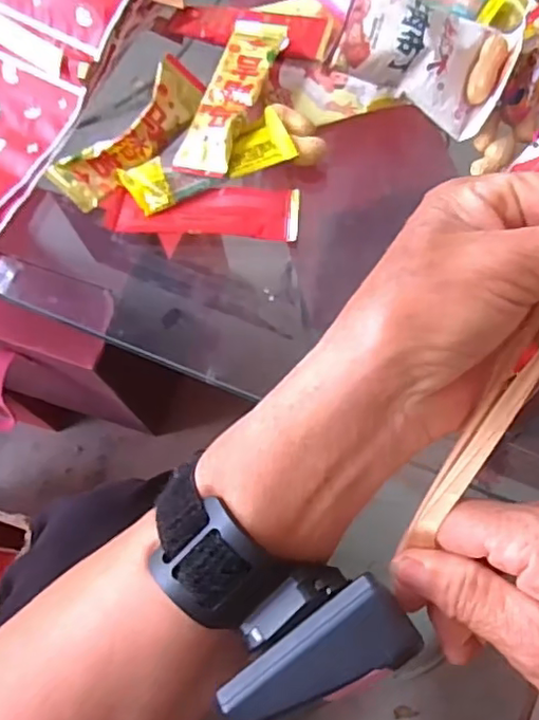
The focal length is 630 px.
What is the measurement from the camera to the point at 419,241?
20.9cm

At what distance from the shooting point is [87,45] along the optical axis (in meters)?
0.414

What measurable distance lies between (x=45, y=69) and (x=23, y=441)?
0.569 meters

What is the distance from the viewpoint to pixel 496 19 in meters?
0.408

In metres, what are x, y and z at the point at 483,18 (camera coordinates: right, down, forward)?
(0.138, -0.213, 0.411)

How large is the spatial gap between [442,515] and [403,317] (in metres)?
0.077

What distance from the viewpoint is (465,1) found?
412 millimetres

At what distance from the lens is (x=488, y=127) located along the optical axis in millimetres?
387

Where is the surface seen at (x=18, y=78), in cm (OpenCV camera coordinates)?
(-15.0, -16.8, 43.2)

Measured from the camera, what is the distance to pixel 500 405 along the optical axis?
0.217 m

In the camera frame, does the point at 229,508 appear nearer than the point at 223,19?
Yes

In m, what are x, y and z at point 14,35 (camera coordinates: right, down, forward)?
(-0.150, -0.193, 0.430)

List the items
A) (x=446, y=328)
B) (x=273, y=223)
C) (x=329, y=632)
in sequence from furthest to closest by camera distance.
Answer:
1. (x=273, y=223)
2. (x=329, y=632)
3. (x=446, y=328)

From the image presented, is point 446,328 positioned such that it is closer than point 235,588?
Yes

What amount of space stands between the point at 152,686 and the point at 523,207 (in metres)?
0.216

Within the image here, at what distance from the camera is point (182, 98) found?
15.92 inches

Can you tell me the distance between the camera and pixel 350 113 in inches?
16.02

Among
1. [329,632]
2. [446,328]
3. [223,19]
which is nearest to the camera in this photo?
[446,328]

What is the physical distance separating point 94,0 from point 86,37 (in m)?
0.023

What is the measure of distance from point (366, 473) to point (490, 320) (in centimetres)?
6.7

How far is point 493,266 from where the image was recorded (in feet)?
0.630

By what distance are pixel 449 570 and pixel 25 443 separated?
75.8 cm
